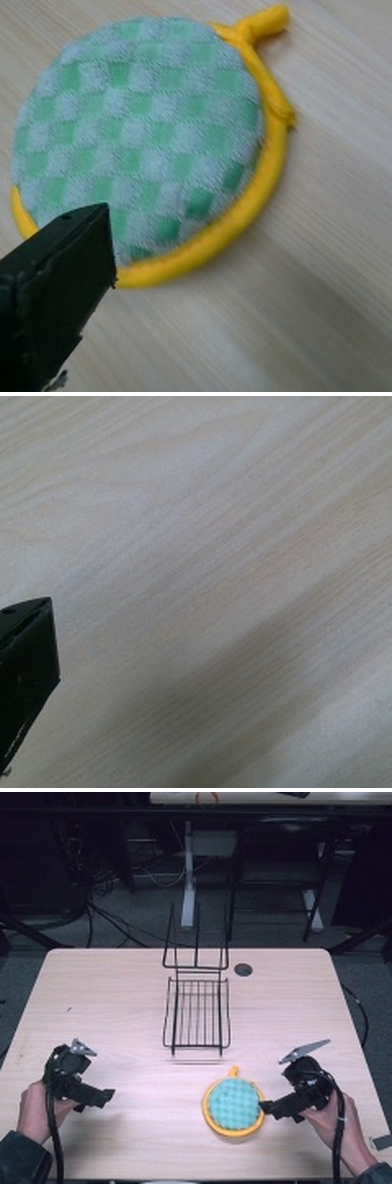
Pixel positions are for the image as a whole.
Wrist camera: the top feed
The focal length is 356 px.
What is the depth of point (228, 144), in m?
0.133
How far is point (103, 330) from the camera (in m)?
0.152
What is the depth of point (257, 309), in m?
0.143
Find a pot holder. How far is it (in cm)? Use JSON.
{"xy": [142, 139], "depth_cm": 13.3}
